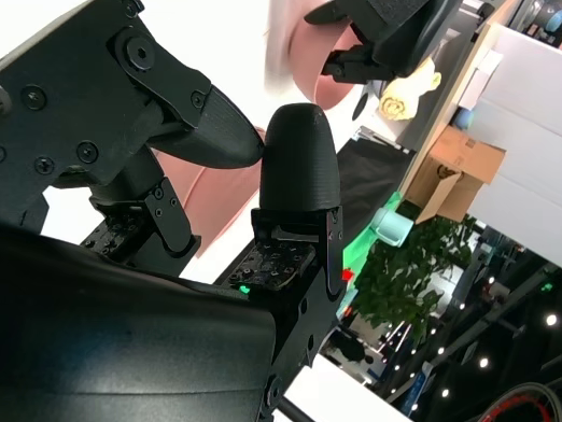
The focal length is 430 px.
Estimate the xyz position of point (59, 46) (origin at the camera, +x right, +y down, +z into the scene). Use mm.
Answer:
(-38, -28, 72)

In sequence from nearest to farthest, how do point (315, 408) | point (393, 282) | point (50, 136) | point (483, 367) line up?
point (50, 136)
point (315, 408)
point (393, 282)
point (483, 367)

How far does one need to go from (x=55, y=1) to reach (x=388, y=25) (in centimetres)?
17.4

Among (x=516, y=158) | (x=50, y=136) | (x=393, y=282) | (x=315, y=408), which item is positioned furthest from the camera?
(x=393, y=282)

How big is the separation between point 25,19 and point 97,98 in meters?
0.163

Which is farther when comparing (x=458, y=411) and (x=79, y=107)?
(x=458, y=411)

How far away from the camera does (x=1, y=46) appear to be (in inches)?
7.69

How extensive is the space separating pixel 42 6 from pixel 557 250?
9.230 feet

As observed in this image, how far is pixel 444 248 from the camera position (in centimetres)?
391.4

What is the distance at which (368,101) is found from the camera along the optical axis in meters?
0.788

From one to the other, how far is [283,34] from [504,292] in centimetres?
511.9

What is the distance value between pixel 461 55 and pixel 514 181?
3.078ft

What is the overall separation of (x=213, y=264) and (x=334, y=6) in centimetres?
36.4

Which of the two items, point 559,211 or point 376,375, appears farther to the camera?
point 376,375

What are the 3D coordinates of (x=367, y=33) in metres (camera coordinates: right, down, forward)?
(0.052, -0.106, 0.253)

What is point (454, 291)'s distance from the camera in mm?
4849

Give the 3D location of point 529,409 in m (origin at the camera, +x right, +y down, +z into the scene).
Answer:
(2.403, 1.925, 4.031)

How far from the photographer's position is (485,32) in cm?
155.4

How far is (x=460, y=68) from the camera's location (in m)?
1.665

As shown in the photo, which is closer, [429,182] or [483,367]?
[429,182]

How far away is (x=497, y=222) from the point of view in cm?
250.5

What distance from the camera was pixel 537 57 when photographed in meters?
1.804

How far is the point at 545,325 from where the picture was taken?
14.497 ft
